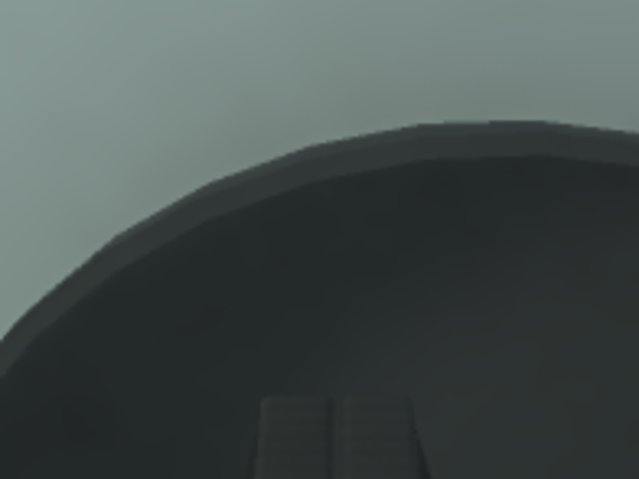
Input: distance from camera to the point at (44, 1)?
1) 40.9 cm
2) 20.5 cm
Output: 2
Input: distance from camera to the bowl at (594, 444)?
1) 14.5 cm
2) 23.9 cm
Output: 2
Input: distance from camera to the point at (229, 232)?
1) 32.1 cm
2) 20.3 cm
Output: 2
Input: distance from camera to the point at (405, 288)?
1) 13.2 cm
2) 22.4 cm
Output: 2
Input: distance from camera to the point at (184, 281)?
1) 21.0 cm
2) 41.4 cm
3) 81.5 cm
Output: 1
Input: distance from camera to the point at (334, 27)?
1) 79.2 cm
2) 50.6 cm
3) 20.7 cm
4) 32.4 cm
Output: 3
